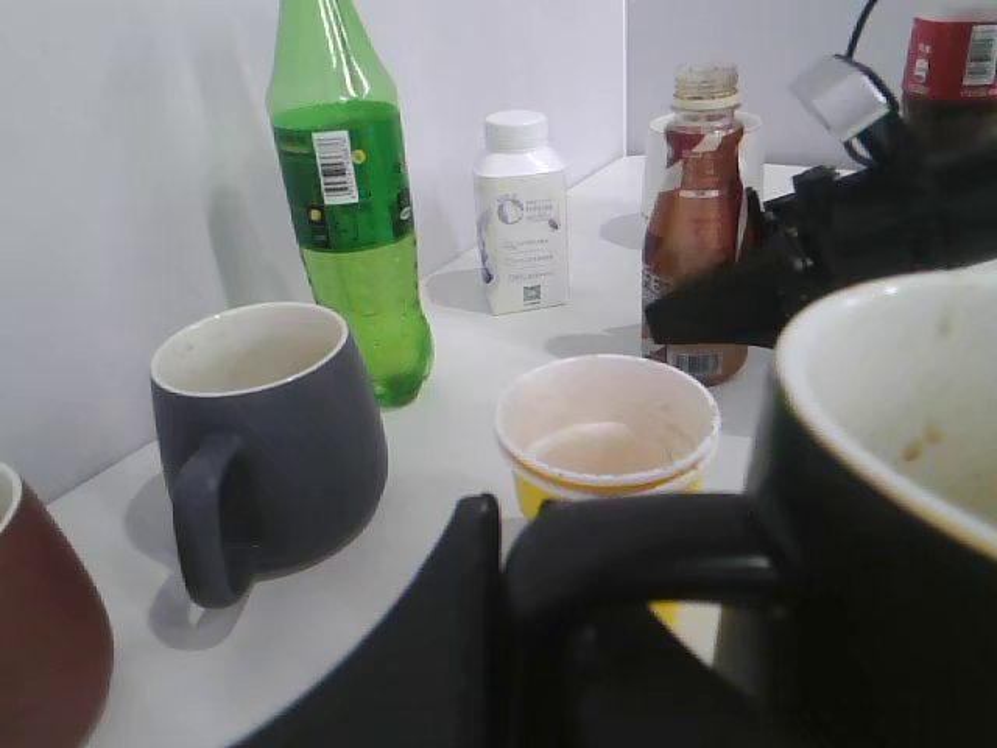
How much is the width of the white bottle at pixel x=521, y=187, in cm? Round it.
6 cm.
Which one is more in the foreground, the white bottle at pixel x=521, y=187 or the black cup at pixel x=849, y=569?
The black cup.
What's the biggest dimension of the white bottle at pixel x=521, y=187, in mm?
124 mm.
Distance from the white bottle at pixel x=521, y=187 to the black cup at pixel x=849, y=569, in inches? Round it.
16 in.
